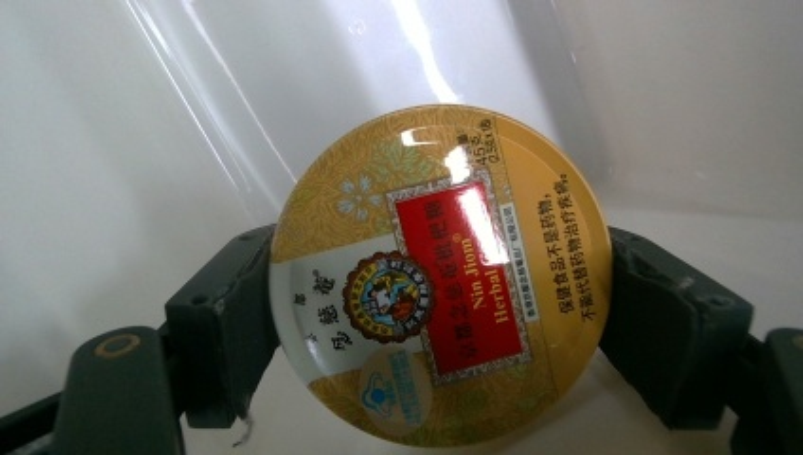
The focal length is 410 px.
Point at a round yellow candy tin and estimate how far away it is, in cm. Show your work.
Location: (442, 253)
Endpoints: (271, 274), (610, 274)
Size in pixels = 610 - 271 = 339 px
Physical size ~ 6.0 cm
Depth = focal length * physical size / size in pixels = 410 * 6.0 / 339 = 7.3 cm
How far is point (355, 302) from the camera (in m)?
0.07
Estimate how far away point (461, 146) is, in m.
0.07
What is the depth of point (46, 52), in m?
0.15
